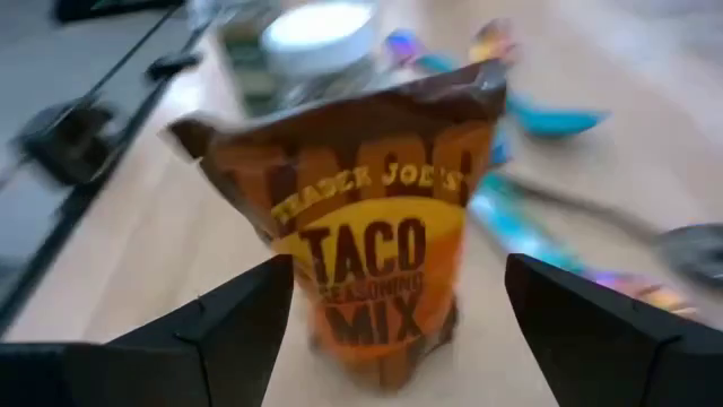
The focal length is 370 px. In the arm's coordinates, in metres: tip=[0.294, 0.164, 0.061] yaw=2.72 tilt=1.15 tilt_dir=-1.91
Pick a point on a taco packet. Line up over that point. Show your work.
Taco packet: pixel (379, 221)
Going straight down, the gripper lands at: (399, 267)
Error right in the picture ≈ -0.002 m
Error up in the picture ≈ -0.001 m
Picture right, in the arm's axes = (cos(yaw), sin(yaw)) = (cos(2.72), sin(2.72)) = (-0.912, 0.409)
Picture up, in the arm's axes = (-sin(yaw), cos(yaw)) = (-0.409, -0.912)
Move = error right · picture right + error up · picture up = -0.002 · (-0.912, 0.409) + (-0.001) · (-0.409, -0.912) = (0.002, 0.000) m
Target = tip + move = (0.294, 0.164) + (0.002, 0.000) = (0.296, 0.164) m
Length of the move = √(0.002² + 0.000²) = 0.002 m
Lined up before the move (within 0.02 m)? 0.002 < 0.02, so yes
